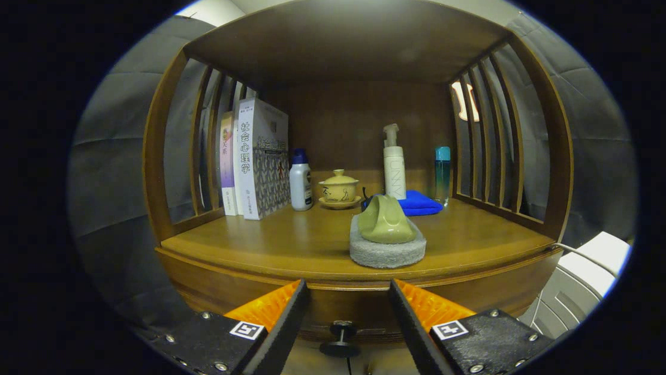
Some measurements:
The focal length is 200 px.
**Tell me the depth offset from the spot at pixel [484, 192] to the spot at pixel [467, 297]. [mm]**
-185

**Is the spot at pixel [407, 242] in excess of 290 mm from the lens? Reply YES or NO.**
NO.

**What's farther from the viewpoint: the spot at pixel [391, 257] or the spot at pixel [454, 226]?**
spot at pixel [454, 226]

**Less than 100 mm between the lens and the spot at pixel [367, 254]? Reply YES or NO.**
NO.

